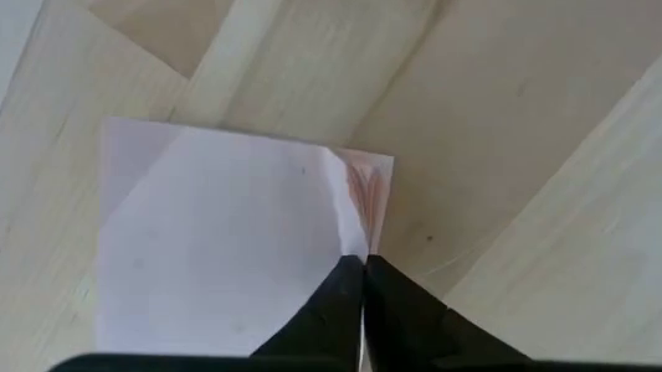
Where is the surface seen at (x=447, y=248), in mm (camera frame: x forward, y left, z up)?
(97, -28, -15)

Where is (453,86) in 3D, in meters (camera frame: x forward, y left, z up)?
(0.093, -0.028, 0.022)

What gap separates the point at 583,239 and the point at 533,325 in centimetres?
2.3

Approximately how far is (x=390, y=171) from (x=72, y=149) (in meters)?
0.079

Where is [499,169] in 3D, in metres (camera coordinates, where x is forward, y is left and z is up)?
(0.094, -0.039, 0.004)

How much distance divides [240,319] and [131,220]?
1.48 inches

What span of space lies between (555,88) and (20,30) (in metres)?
0.127

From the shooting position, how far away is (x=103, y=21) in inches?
3.73

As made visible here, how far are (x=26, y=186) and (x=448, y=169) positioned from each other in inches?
4.19

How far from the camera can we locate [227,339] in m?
0.102

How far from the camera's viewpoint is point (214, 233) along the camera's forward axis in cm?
9.9

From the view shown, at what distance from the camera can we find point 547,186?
0.309ft

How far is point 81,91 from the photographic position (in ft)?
0.317

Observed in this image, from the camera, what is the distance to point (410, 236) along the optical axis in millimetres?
97

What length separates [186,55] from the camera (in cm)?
9.5

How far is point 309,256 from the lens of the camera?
99 millimetres

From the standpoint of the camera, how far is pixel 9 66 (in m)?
0.097

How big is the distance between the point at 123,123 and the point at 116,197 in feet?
0.061
